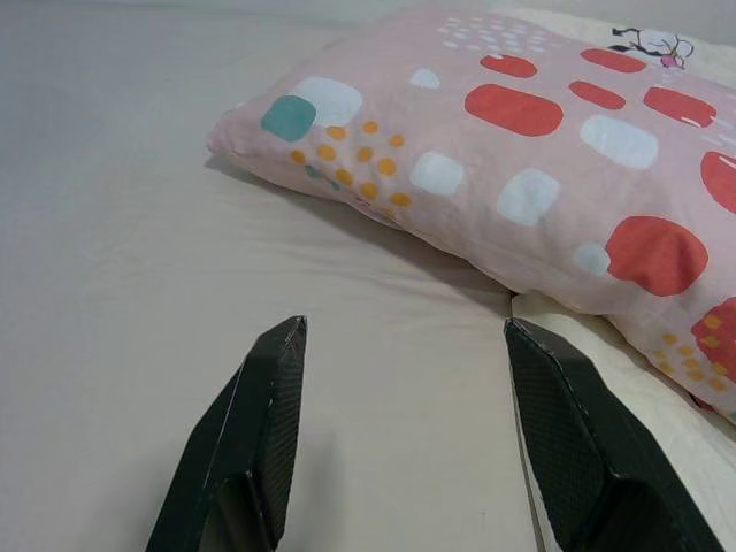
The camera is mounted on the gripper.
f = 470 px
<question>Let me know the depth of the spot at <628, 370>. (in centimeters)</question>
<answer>34.9 centimeters</answer>
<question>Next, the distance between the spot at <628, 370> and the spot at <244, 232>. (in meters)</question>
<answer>0.349 meters</answer>
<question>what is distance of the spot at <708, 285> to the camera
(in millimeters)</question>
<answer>297 millimeters</answer>
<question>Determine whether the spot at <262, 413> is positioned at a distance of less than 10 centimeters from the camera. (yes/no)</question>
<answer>Yes</answer>
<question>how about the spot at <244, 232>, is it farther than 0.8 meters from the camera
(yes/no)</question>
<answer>No</answer>
